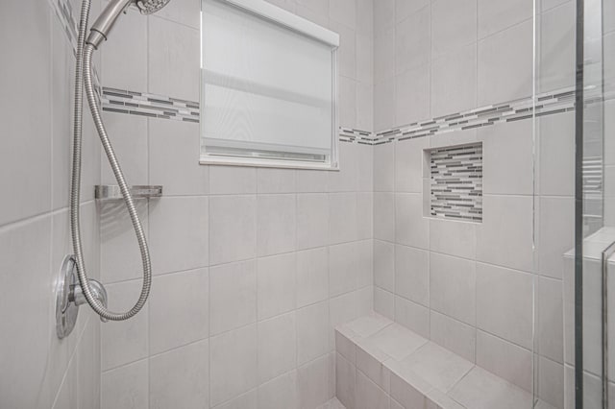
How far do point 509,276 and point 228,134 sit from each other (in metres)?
1.45

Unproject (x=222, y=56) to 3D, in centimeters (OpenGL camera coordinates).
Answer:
(-41, 71, -121)

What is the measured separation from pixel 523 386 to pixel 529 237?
648mm

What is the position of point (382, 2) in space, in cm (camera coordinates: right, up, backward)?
(50, 133, -168)

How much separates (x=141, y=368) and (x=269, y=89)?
54.7 inches

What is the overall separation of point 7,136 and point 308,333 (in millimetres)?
1487

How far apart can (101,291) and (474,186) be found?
1540 mm

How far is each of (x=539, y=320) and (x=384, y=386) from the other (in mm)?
850

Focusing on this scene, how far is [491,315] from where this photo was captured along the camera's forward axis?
119 cm

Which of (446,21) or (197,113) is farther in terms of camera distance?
(446,21)

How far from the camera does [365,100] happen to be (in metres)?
1.72

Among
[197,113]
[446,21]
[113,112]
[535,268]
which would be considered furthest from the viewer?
[446,21]

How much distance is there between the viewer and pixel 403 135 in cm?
156

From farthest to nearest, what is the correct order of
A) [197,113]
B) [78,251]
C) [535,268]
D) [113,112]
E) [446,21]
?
[446,21] > [197,113] > [113,112] > [535,268] > [78,251]

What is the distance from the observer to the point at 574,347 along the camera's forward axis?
583 mm

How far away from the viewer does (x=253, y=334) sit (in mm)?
1277

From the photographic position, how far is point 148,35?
1014 millimetres

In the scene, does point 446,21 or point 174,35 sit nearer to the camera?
point 174,35

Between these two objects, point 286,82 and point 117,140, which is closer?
point 117,140

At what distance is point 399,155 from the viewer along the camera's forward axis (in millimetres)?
1590

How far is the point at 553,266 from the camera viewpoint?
667 millimetres

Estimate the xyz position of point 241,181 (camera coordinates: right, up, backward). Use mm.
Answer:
(-323, 111, -1248)

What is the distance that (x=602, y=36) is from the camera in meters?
0.58
